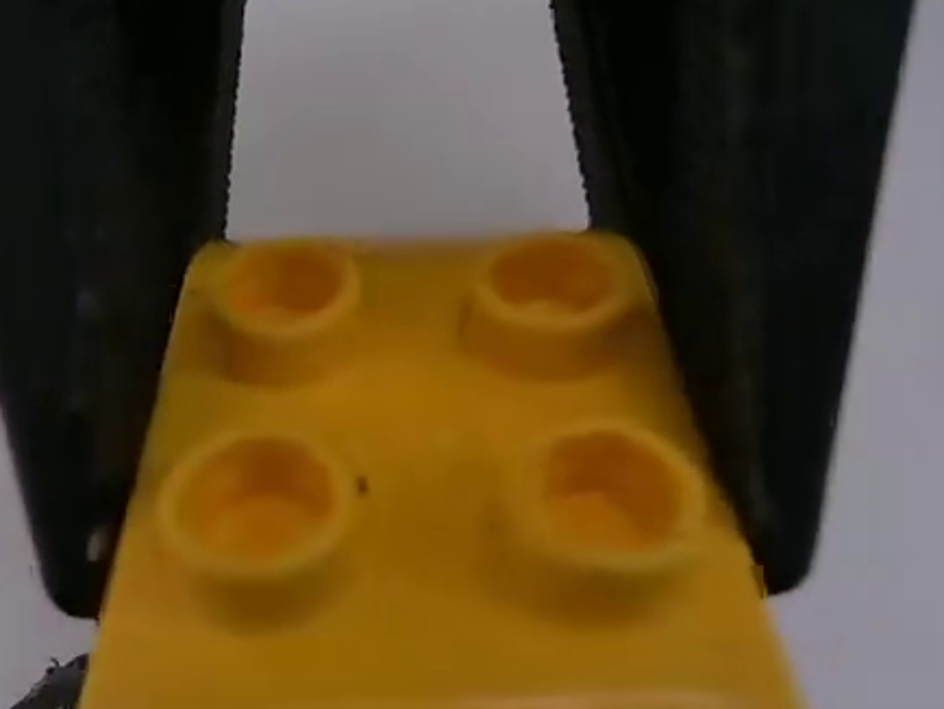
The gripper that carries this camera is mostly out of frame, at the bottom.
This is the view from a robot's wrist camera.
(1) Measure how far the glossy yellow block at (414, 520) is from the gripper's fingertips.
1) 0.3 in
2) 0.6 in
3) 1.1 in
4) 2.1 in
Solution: 4) 2.1 in
